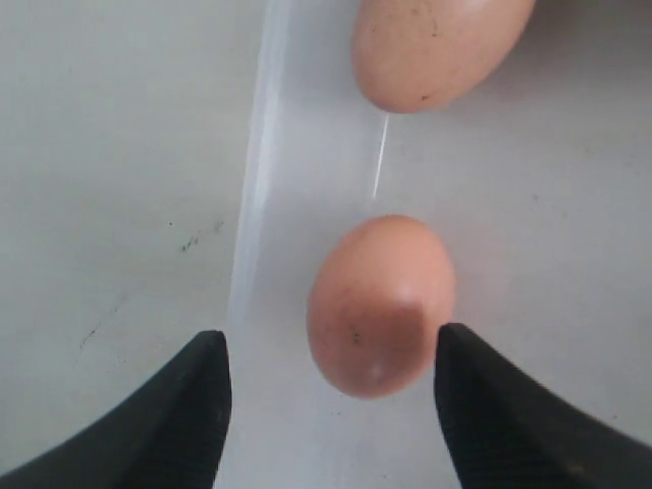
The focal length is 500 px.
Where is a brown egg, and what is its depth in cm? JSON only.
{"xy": [381, 301], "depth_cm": 13.4}
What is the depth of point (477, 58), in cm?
12.4
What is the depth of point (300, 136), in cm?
20.4
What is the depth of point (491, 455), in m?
0.073
